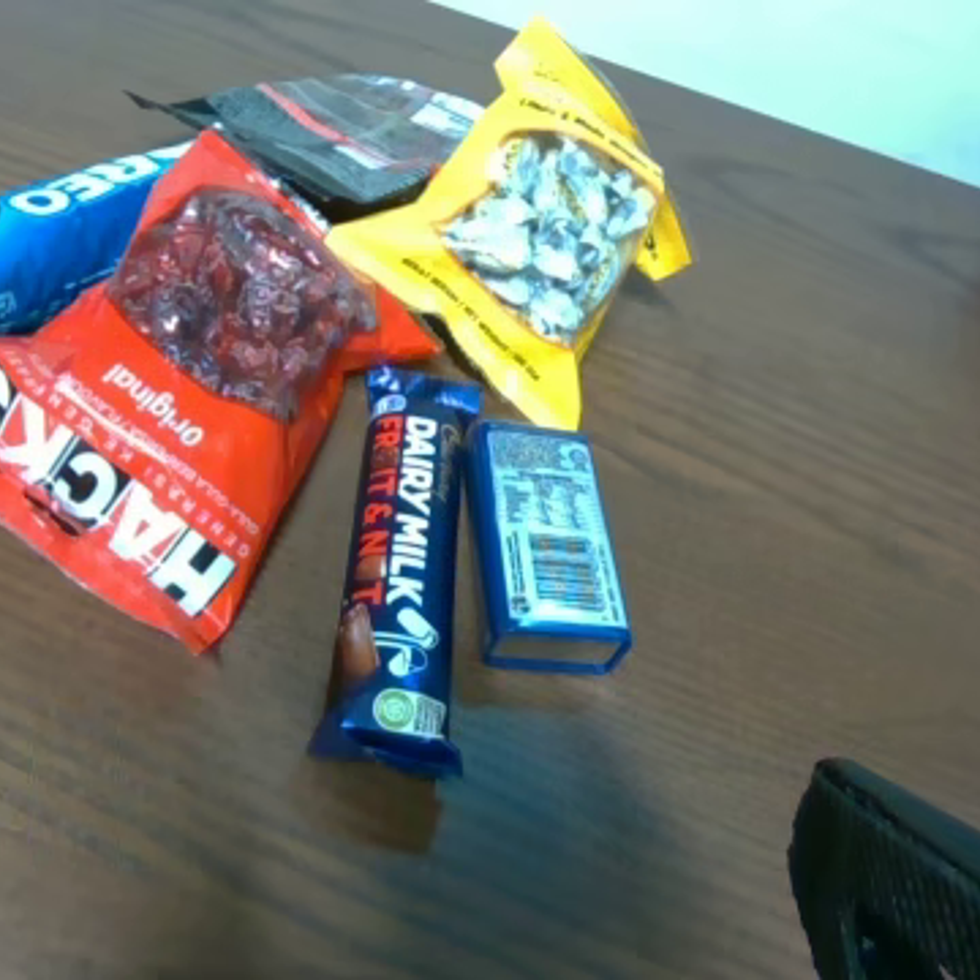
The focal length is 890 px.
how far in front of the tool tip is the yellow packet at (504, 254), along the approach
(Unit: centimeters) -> 24.4 centimeters
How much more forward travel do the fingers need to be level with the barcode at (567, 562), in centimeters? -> 14.8 centimeters
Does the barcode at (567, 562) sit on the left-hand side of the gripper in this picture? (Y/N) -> N
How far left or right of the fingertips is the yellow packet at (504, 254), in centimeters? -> 4.3 centimeters right
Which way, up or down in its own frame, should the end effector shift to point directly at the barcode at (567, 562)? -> down
